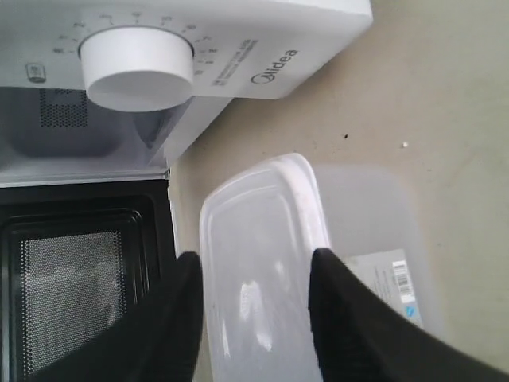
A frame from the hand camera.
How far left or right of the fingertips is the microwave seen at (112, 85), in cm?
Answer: Close to 5.4 cm to the left.
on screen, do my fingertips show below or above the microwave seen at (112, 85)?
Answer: The fingertips appear below the microwave seen at (112, 85) in the photo.
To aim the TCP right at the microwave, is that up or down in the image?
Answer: The gripper should go up.
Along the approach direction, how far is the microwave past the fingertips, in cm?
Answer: Still 5.7 cm.
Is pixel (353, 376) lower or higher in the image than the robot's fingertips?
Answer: Pixel (353, 376) is lower in the image.
